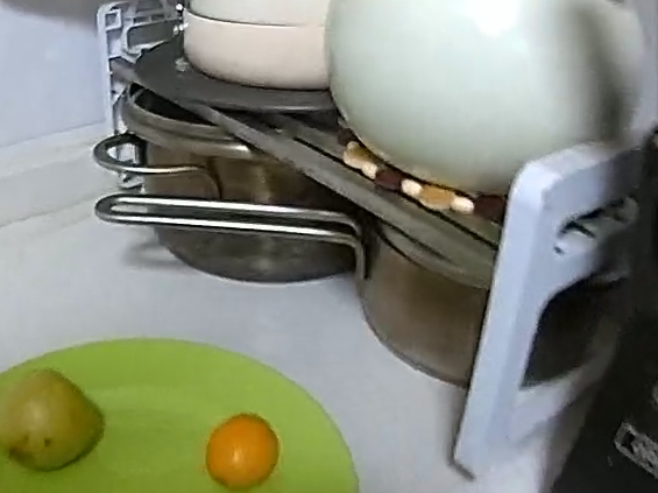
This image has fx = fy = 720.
Seen by the camera, which item is not farther right, the yellow-green fruit located at column 48, row 421 or the small orange located at column 243, row 450?
Answer: the yellow-green fruit
Project the centers of the small orange located at column 243, row 450 and the yellow-green fruit located at column 48, row 421 onto the image's horizontal axis. Which end of the resulting interval, right or left, comes from the small orange located at column 243, row 450?
Answer: right
